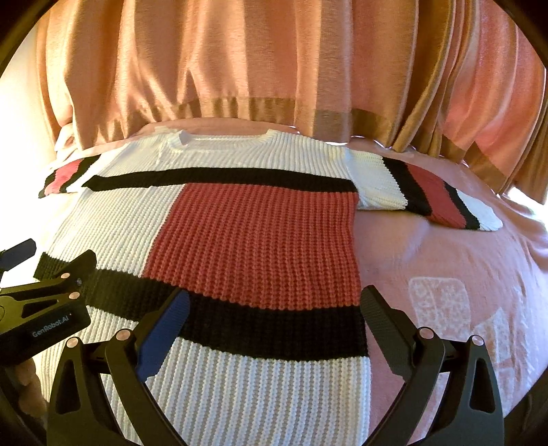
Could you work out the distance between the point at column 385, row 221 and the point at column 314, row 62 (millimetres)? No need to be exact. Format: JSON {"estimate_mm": 303}
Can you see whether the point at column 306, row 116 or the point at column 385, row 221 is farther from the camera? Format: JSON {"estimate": "point at column 306, row 116"}
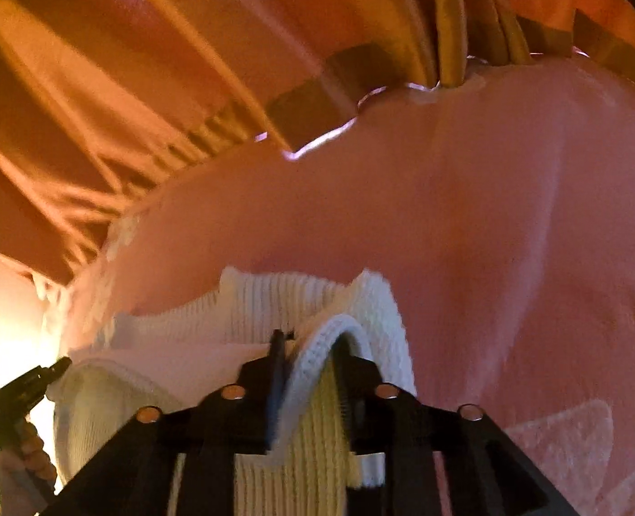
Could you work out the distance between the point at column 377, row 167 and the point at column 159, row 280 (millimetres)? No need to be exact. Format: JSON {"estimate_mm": 279}
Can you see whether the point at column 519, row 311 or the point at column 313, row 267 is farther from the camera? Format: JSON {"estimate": "point at column 313, row 267"}
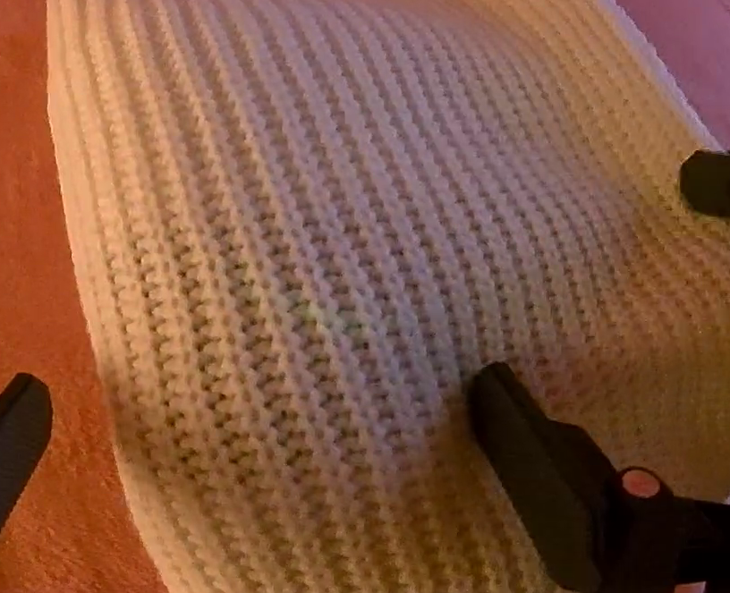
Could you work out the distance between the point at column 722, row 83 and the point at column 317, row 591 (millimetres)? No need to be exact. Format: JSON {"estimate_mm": 430}
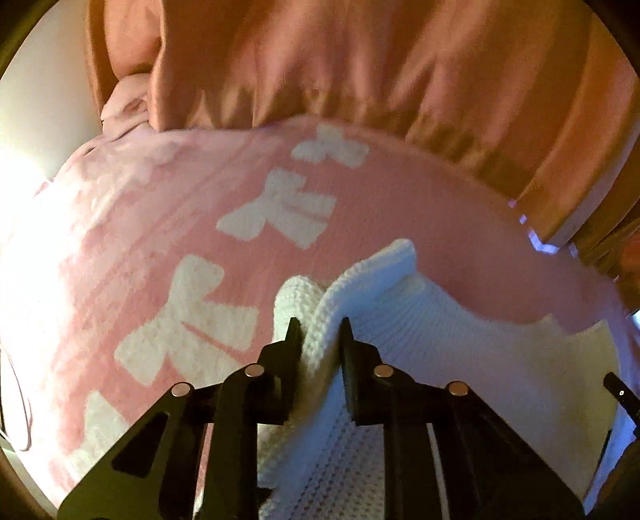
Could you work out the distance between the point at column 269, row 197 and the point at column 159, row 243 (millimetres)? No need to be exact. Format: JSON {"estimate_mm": 123}
